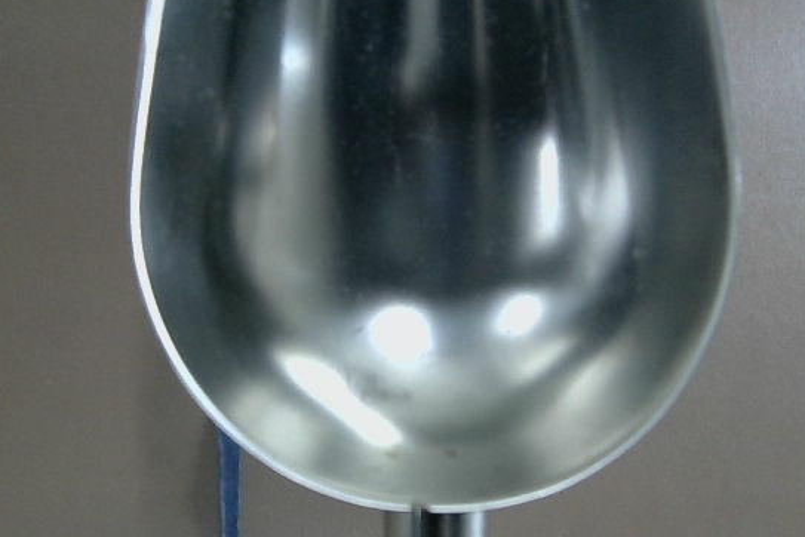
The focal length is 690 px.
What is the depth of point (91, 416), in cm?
22.5
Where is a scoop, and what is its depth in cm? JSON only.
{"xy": [435, 190], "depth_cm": 13.9}
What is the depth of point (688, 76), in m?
0.143
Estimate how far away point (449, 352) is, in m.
0.134
